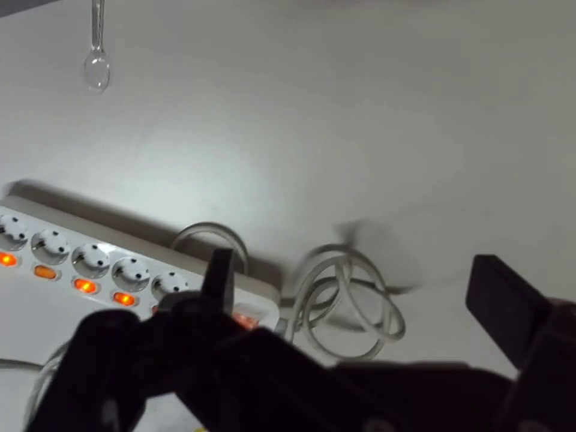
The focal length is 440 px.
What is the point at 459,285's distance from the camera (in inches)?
20.37

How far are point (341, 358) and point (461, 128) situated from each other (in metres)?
0.272

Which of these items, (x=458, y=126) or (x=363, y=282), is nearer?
(x=458, y=126)

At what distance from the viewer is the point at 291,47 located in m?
0.420

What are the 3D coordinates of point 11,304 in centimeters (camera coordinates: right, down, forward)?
(-32.1, 10.3, 49.8)

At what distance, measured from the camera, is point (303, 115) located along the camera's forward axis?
44.2 cm

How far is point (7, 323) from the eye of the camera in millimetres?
507

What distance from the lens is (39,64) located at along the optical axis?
1.359 feet

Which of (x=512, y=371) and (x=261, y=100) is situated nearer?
(x=261, y=100)

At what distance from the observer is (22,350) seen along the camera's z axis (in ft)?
1.708

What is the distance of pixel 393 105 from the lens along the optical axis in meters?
0.443

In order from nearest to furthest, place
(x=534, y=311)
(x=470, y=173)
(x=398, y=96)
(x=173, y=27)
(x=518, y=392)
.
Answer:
(x=518, y=392)
(x=534, y=311)
(x=173, y=27)
(x=398, y=96)
(x=470, y=173)

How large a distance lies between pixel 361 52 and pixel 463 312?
322 millimetres

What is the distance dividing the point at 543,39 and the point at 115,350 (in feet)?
1.566

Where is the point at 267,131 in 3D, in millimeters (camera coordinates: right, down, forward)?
(-21, -85, 446)

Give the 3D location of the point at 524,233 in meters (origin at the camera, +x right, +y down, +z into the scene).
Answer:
(0.261, 0.019, 0.498)

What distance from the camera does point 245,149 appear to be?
451 millimetres

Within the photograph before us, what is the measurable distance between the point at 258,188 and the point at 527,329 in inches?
14.00

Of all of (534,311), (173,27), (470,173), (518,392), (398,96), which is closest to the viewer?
(518,392)

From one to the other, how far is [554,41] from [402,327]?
313mm

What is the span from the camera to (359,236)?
489 millimetres

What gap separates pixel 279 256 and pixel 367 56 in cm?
22.7
